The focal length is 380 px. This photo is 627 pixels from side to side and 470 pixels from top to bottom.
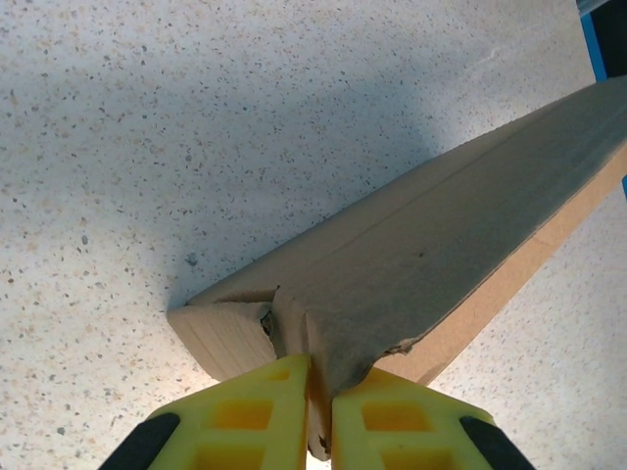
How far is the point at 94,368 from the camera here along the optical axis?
216 mm

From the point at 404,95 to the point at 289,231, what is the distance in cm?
19.9

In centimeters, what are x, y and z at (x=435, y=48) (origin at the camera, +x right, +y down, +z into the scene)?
(13.7, -20.9, 42.4)

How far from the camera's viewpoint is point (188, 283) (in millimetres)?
250

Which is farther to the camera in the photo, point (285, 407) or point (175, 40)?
point (175, 40)

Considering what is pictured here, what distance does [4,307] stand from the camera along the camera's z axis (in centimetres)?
20.3

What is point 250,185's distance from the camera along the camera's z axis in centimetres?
28.5

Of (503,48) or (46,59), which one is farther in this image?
(503,48)

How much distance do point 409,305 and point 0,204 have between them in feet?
0.763

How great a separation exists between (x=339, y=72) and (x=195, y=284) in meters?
0.230

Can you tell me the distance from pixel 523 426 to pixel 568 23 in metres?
0.607

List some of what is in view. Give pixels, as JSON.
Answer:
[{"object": "box", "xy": [431, 255]}]

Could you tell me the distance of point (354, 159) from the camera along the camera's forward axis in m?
0.337

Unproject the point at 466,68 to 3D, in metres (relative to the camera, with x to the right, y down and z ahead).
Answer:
(0.181, -0.196, 0.446)

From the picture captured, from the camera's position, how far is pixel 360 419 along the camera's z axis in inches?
2.47

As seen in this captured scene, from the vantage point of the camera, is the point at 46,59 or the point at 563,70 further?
the point at 563,70

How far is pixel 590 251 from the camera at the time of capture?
19.55 inches

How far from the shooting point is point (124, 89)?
10.04 inches
